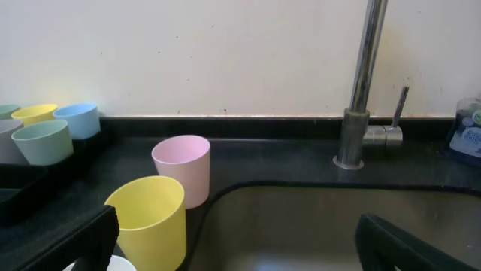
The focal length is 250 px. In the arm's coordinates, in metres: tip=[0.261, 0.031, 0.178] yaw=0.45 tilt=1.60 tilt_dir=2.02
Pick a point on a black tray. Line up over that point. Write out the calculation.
Black tray: at (32, 184)
Going straight down, the gripper lands: below the picture
Gap right in the picture: about -0.297 m
Gap up in the picture: about 0.191 m
Picture right, in the arm's axes = (cos(yaw), sin(yaw)) = (cos(0.45), sin(0.45)) = (0.900, 0.435)
Picture up, in the arm's axes = (-sin(yaw), cos(yaw)) = (-0.435, 0.900)
Move = gap right * picture right + gap up * picture up = -0.297 * (0.900, 0.435) + 0.191 * (-0.435, 0.900) = (-0.350, 0.043) m
Goal = tip + move = (0.261, 0.031) + (-0.350, 0.043) = (-0.089, 0.074) m
Distance to move = sqrt((-0.350)^2 + 0.043^2) = 0.353 m
Lined up before moving (within 0.02 m)? 0.353 >= 0.02, so no
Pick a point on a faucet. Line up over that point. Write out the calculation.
Faucet: at (359, 135)
Going straight down, the gripper lands: below the picture
Gap right in the picture: about 0.171 m
Gap up in the picture: about 0.264 m
Picture right, in the arm's axes = (cos(yaw), sin(yaw)) = (cos(0.45), sin(0.45)) = (0.900, 0.435)
Picture up, in the arm's axes = (-sin(yaw), cos(yaw)) = (-0.435, 0.900)
Move = gap right * picture right + gap up * picture up = 0.171 * (0.900, 0.435) + 0.264 * (-0.435, 0.900) = (0.039, 0.312) m
Goal = tip + move = (0.261, 0.031) + (0.039, 0.312) = (0.300, 0.343) m
Distance to move = sqrt(0.039^2 + 0.312^2) = 0.314 m
Lined up before moving (within 0.02 m)? 0.314 >= 0.02, so no
